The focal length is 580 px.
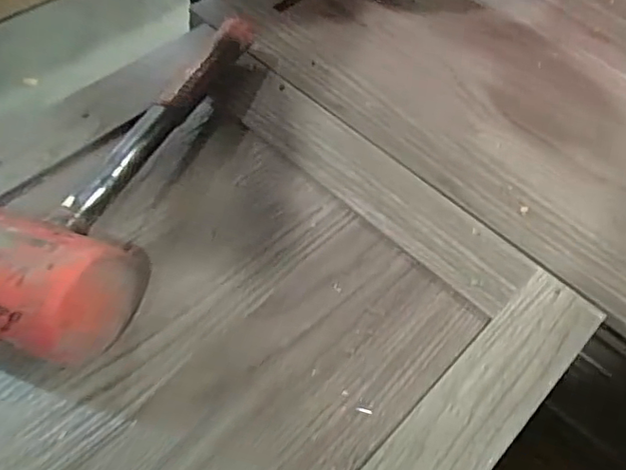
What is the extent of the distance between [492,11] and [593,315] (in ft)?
1.018

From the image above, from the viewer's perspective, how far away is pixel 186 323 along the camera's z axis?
0.360 m

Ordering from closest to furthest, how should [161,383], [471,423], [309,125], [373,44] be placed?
[471,423] < [161,383] < [309,125] < [373,44]

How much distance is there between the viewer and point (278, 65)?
0.466 meters

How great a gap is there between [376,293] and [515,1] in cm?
33.3

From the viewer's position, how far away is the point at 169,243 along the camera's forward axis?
1.285 feet

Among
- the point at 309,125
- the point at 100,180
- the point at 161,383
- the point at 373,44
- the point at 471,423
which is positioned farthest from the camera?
the point at 373,44

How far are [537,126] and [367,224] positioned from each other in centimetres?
16.1

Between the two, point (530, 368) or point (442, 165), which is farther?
point (442, 165)

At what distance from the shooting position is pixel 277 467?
310 millimetres

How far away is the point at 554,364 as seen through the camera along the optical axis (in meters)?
0.317

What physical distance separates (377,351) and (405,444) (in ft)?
0.186

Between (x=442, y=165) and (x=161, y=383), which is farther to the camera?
(x=442, y=165)

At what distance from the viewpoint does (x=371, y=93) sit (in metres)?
0.447

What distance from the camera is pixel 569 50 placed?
46.6cm

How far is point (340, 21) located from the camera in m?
0.503

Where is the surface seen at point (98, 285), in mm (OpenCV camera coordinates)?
(-110, 27, 328)

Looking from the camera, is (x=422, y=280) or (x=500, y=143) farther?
(x=500, y=143)

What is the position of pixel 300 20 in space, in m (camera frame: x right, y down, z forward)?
(-0.009, -0.181, 0.498)

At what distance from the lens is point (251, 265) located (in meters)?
0.378

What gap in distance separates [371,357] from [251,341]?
2.79 inches

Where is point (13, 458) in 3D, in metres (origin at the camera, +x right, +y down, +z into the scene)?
(-0.149, 0.114, 0.325)

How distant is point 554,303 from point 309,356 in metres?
0.153
